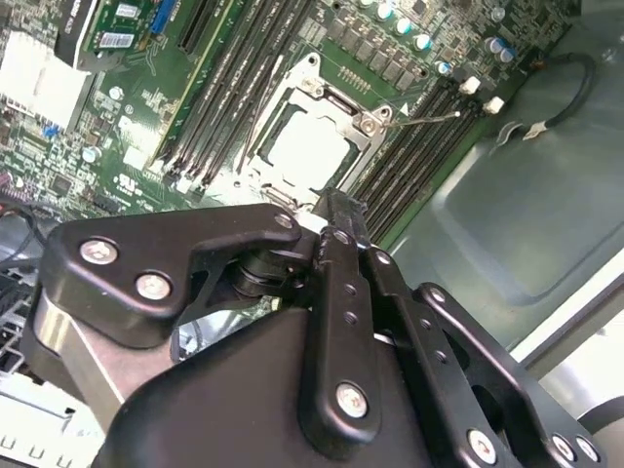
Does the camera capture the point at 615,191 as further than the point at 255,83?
No

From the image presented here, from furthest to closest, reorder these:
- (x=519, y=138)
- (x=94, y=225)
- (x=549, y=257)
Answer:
(x=519, y=138) > (x=549, y=257) > (x=94, y=225)

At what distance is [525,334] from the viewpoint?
14.3 cm

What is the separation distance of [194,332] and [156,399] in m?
0.305

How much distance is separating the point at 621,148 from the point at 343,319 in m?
0.158

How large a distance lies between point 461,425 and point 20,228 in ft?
1.084

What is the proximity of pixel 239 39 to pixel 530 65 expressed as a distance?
0.592 feet

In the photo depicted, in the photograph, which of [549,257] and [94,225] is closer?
[94,225]

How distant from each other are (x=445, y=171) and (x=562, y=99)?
8.1 centimetres

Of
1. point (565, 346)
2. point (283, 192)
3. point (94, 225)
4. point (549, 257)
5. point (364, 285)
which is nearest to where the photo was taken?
point (94, 225)

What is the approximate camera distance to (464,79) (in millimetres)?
233

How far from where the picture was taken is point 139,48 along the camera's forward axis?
0.223 meters

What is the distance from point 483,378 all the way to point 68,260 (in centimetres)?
9.8

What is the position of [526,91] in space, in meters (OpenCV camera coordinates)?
(0.137, -0.089, 0.241)

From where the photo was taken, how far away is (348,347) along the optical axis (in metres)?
0.074

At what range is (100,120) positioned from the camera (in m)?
0.250

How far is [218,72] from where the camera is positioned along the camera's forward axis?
0.237m

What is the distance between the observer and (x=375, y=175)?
10.59 inches

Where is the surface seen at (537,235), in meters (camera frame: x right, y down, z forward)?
(0.106, 0.002, 0.178)

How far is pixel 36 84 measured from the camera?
0.232 m

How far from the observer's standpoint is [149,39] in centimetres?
23.0

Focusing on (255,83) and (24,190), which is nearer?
(255,83)

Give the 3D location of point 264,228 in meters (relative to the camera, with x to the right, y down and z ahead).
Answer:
(-0.012, -0.001, 0.105)
